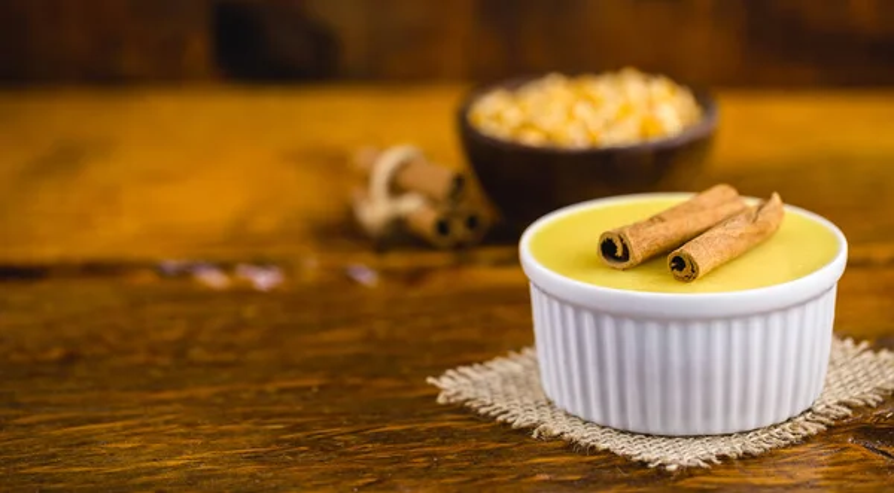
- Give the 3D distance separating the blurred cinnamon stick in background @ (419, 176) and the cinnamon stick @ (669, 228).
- 18.3cm
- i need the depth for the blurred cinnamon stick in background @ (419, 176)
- 75.6cm
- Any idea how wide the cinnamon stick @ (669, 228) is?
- 1.2cm
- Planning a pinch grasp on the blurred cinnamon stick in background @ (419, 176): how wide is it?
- 1.5cm
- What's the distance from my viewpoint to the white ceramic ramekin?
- 56.4cm
